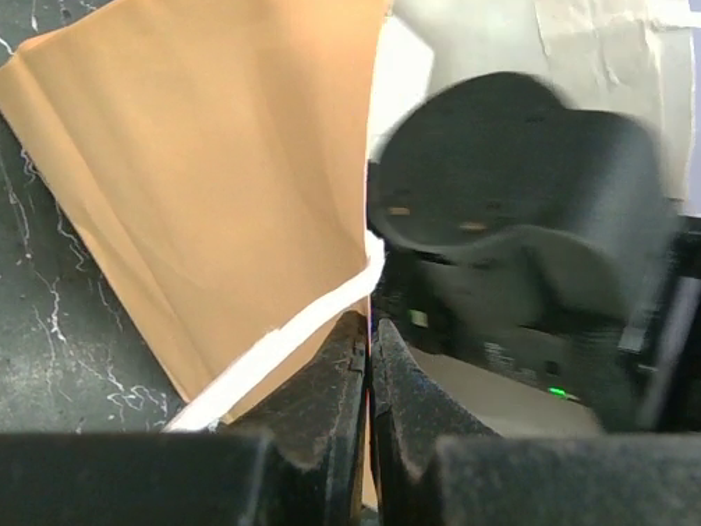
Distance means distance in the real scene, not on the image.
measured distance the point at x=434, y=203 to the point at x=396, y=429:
77 mm
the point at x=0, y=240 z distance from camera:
308 mm
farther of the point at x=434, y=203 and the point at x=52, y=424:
the point at x=52, y=424
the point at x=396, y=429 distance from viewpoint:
80 mm
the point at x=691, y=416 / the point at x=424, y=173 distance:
100 mm
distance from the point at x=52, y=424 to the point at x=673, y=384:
304 mm
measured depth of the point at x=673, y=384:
169 mm
